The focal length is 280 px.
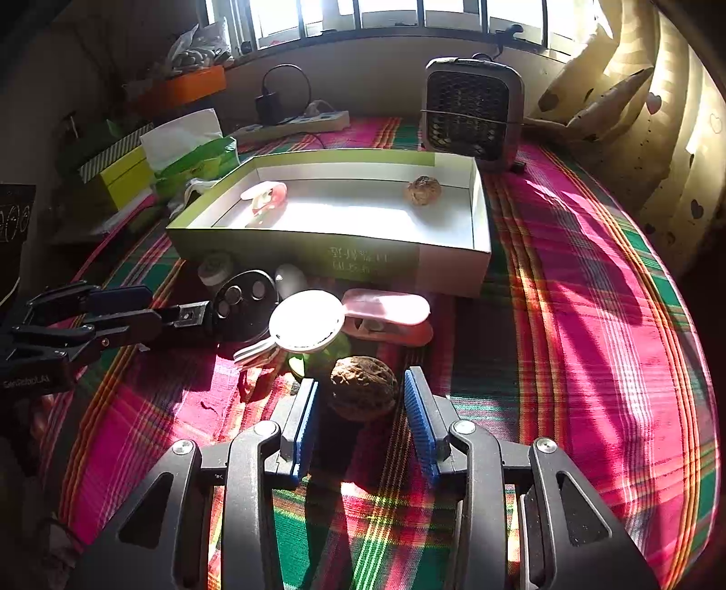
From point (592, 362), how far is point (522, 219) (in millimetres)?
143

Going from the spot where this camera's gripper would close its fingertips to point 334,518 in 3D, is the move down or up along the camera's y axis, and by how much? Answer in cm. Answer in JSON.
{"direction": "down", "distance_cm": 5.2}

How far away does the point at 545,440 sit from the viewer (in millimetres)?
65

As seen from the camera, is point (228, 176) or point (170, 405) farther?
point (228, 176)

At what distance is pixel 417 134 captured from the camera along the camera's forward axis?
0.387 m

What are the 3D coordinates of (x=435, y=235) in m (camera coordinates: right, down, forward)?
(0.056, -0.051, 0.197)

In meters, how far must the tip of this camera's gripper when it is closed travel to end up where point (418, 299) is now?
0.047

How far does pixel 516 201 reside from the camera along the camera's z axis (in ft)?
0.752

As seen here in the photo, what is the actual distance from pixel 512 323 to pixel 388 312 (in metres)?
0.077

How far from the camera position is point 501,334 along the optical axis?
0.141 meters

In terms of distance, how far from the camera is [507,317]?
14.7 cm

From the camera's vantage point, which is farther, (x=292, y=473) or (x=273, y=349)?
(x=273, y=349)

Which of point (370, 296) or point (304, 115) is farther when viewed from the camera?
point (304, 115)

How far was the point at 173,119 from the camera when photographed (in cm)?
43.9

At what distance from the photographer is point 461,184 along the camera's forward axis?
0.785 ft

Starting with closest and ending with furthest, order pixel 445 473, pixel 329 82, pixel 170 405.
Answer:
pixel 445 473, pixel 170 405, pixel 329 82

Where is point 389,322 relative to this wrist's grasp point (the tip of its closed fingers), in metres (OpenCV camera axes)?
(0.012, -0.028, 0.001)

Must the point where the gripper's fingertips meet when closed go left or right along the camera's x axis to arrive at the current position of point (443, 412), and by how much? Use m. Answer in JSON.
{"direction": "right", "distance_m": 0.027}

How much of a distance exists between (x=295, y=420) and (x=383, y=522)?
0.060 meters

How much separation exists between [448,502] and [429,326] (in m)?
0.086

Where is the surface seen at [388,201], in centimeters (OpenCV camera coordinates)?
(2.5, -9.1, 23.4)

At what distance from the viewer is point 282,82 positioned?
0.503 metres

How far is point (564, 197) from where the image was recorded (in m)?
0.239

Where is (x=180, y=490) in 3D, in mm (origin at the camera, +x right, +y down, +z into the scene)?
(-45, 46, 47)

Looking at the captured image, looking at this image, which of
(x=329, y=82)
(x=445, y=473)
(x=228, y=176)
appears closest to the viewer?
(x=445, y=473)

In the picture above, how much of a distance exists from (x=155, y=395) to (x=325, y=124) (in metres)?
0.479

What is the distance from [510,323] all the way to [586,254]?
4.77 inches
